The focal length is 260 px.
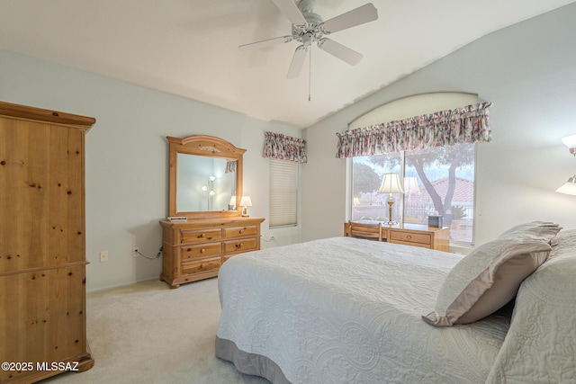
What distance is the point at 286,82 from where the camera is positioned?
348 centimetres

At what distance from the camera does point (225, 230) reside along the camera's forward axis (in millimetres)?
3525

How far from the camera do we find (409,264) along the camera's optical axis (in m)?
1.69

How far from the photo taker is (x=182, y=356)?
1800 mm

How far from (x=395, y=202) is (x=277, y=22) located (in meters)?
2.89

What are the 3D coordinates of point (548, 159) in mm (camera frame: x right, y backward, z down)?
(2723, -2686, -339)

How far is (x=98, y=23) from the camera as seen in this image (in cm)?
227

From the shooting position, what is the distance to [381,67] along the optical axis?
340 centimetres

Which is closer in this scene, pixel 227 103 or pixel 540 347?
pixel 540 347

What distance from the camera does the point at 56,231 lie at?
1598 mm

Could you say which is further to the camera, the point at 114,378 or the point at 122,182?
the point at 122,182

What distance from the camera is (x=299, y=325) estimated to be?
125 cm

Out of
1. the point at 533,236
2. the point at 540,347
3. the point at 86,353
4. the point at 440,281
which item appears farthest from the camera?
the point at 86,353

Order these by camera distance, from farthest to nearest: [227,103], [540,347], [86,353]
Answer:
[227,103], [86,353], [540,347]

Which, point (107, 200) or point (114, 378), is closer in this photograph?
point (114, 378)

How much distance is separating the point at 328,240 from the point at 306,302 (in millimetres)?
1282

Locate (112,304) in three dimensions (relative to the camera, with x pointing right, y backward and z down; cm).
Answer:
(-179, -261, 114)

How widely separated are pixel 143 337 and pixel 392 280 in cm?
195

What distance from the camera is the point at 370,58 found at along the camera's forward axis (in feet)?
10.5

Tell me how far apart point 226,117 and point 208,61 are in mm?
1140

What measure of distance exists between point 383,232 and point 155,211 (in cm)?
299

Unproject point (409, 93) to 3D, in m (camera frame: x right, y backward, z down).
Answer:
(1.71, -3.63, -1.40)

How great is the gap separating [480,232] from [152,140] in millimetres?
4248
